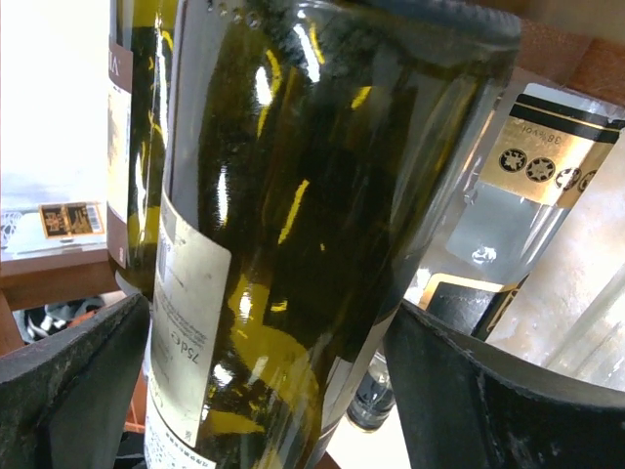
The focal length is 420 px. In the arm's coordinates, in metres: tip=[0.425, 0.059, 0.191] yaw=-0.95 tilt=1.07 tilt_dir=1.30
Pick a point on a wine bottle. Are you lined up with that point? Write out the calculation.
Wine bottle: pixel (555, 129)
Spot straight below the gripper: (427, 261)
Offset right in the picture: about 0.055 m
Offset up in the picture: about 0.064 m
Picture right, in the arm's axes = (cos(yaw), sin(yaw)) = (cos(-0.95), sin(-0.95)) = (0.582, -0.813)
Picture up, in the arm's axes = (-sin(yaw), cos(yaw)) = (0.813, 0.582)
Move = offset right * picture right + offset up * picture up = 0.055 * (0.582, -0.813) + 0.064 * (0.813, 0.582) = (0.084, -0.007) m
Goal = tip + move = (0.425, 0.059) + (0.084, -0.007) = (0.509, 0.052) m
Distance to move = sqrt(0.084^2 + (-0.007)^2) = 0.084 m
Lined up (within 0.02 m)? 0.084 >= 0.02, so no
